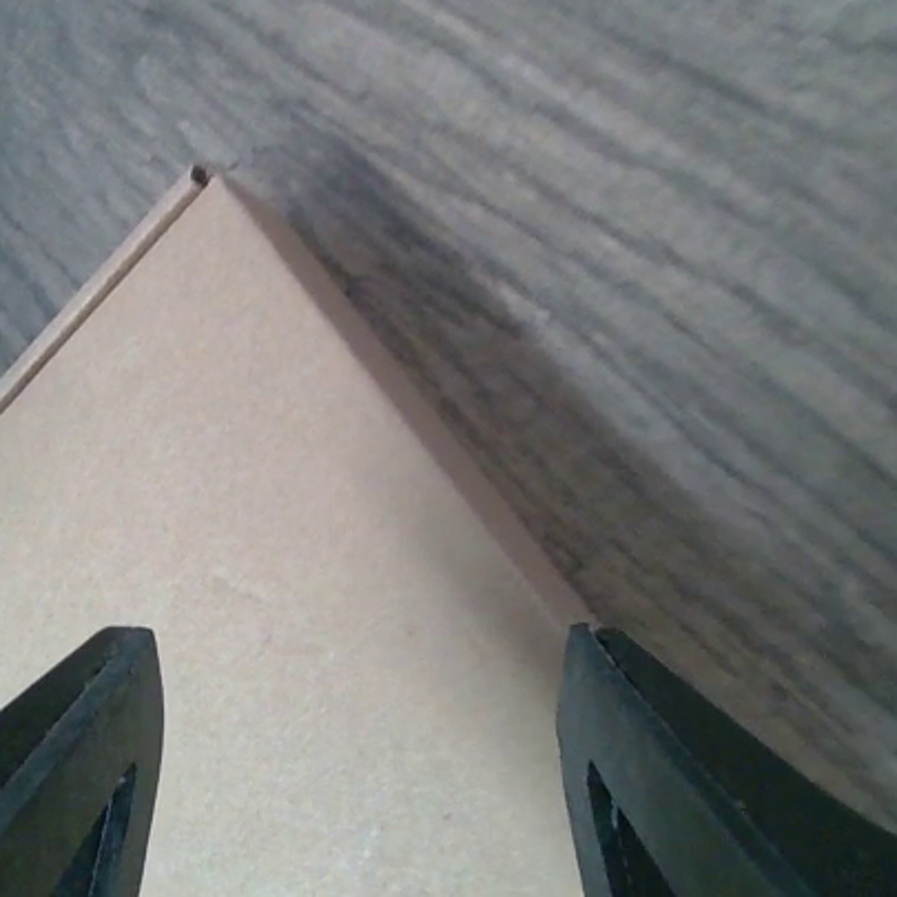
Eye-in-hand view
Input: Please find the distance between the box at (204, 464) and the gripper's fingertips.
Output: About 6.4cm
